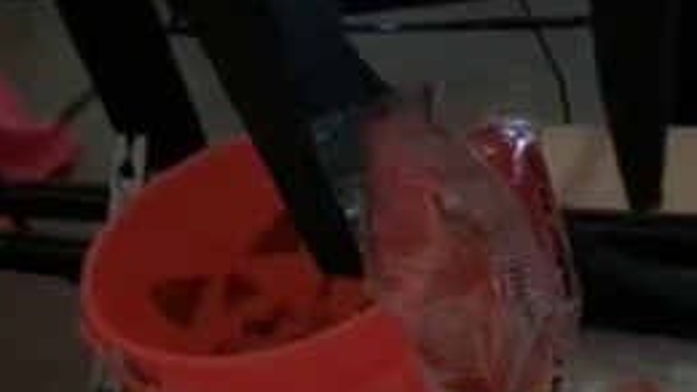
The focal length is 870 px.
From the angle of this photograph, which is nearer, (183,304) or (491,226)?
(491,226)

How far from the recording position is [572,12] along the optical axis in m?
0.713

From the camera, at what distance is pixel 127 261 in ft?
1.169

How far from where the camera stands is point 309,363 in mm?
280

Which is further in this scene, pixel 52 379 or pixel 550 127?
pixel 52 379

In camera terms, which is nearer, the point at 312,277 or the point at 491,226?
the point at 491,226

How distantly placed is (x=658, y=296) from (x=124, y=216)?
237 millimetres

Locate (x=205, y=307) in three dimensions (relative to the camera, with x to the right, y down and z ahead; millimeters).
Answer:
(-64, 51, 398)

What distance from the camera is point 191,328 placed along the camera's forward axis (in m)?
0.393

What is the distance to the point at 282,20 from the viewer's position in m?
0.130

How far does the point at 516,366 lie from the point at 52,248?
1.712ft

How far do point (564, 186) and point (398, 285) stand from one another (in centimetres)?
41.2

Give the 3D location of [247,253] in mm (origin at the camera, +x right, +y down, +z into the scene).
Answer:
(-45, 27, 405)

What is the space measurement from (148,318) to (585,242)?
0.649ft

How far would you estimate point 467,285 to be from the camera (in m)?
0.112

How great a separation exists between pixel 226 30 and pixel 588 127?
0.482 metres

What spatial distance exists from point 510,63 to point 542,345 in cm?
59.2

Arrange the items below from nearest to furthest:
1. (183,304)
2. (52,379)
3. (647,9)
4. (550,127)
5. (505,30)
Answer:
(647,9) → (183,304) → (550,127) → (505,30) → (52,379)

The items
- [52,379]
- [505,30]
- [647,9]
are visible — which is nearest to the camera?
[647,9]

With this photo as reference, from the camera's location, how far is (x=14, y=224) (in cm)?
62.9

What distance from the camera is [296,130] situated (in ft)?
0.399

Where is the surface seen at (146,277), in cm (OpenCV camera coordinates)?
(-8.4, 3.5, 36.9)

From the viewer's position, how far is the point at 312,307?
41.1 centimetres
